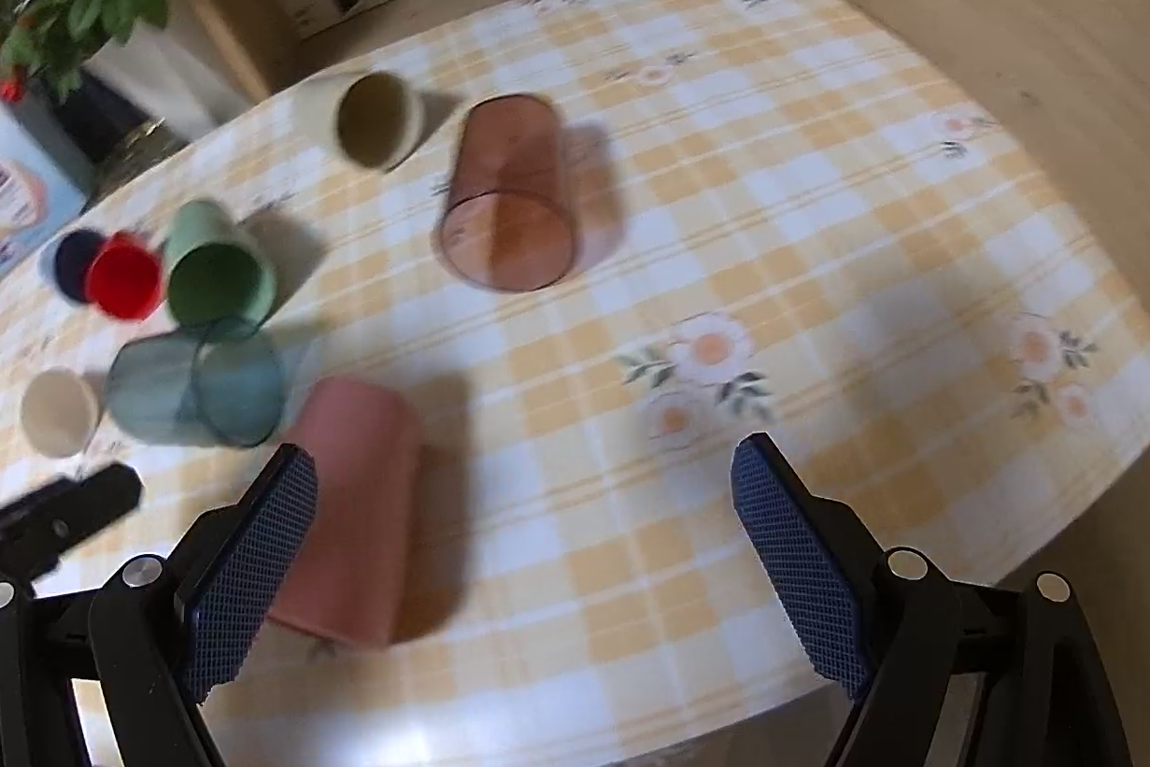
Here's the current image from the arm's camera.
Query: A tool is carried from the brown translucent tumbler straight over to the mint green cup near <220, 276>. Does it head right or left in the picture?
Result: Left
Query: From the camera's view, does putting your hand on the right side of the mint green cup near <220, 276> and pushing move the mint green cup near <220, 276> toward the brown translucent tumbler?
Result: No
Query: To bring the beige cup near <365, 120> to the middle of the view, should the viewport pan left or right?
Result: Left
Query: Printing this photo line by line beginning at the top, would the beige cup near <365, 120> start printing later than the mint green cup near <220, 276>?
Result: No
